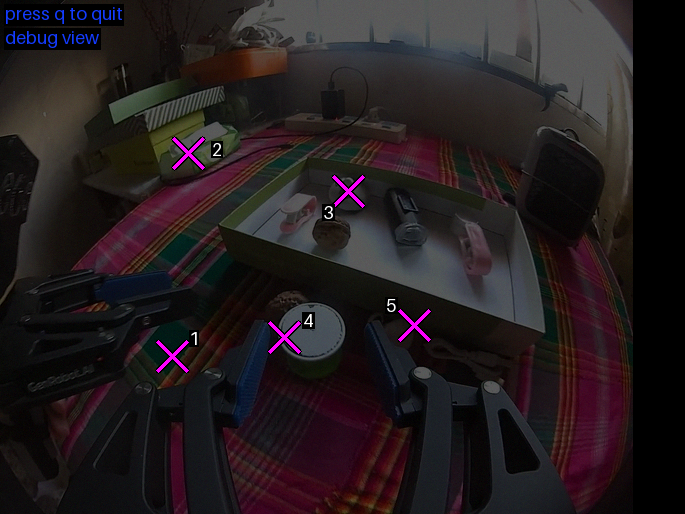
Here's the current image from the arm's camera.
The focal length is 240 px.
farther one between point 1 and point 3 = Point 3.
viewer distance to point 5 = 5.8 inches.
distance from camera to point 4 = 4.6 inches.
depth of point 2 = 12.3 inches.
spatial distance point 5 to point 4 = 3.4 inches.
